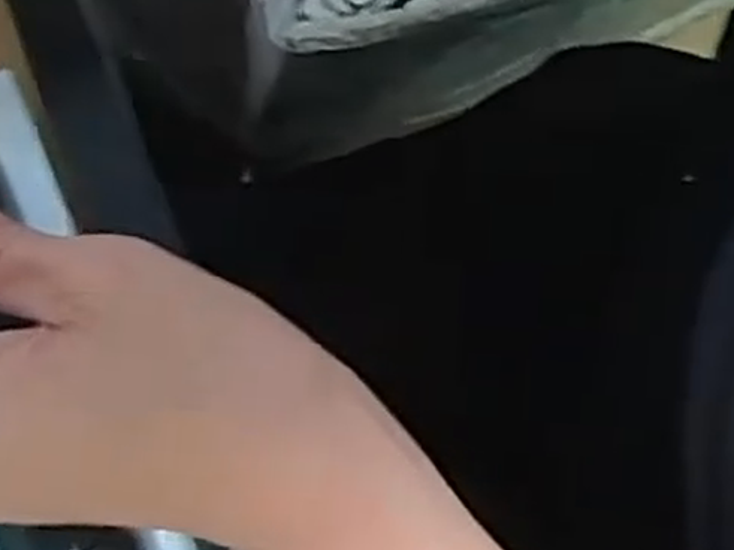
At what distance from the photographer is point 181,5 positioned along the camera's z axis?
0.53m

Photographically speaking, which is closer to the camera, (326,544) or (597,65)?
(326,544)

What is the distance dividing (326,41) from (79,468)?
22.3cm

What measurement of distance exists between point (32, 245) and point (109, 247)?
1.9cm

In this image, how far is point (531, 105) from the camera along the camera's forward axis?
18.95 inches

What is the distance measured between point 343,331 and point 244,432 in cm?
19.6

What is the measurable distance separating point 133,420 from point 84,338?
0.067 ft

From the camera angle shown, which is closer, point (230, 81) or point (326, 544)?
point (326, 544)

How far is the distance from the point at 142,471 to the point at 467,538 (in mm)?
73

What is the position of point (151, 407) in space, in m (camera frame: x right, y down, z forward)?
(-0.046, 0.028, 0.244)

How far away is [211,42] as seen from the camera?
0.54 metres

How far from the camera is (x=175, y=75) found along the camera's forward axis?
0.52 meters

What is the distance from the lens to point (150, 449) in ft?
0.80

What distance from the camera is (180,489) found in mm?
245

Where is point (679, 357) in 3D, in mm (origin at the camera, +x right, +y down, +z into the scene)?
(111, 30, 425)

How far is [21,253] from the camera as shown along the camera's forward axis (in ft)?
0.84

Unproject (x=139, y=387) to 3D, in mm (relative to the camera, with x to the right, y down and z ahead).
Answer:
(-48, 24, 244)

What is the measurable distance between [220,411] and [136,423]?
18mm

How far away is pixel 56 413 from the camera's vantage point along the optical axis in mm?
239

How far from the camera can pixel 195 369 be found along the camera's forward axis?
24.8 centimetres
